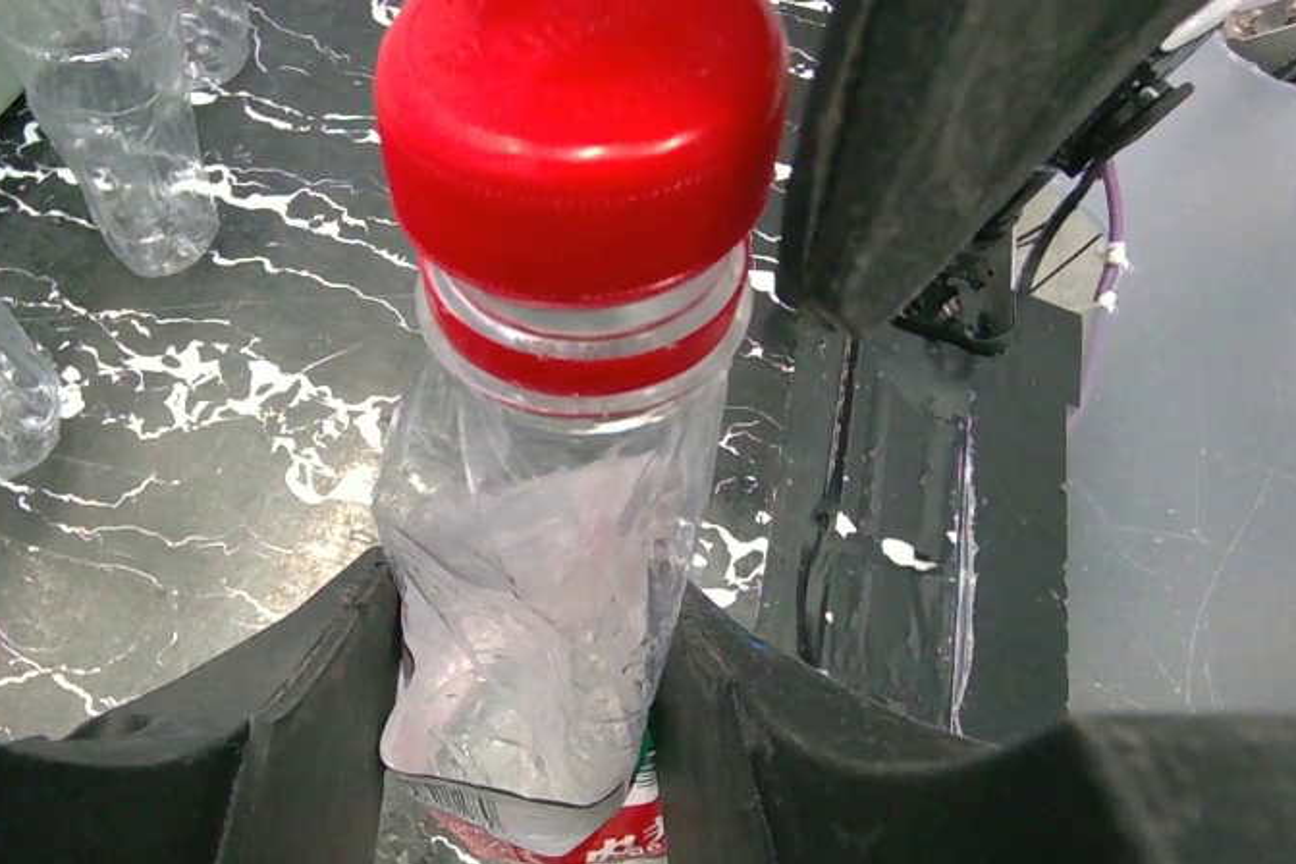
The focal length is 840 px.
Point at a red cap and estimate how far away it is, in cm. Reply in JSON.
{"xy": [579, 114], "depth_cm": 5.7}
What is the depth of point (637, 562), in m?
0.10
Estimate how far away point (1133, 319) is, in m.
0.48
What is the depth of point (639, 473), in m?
0.09
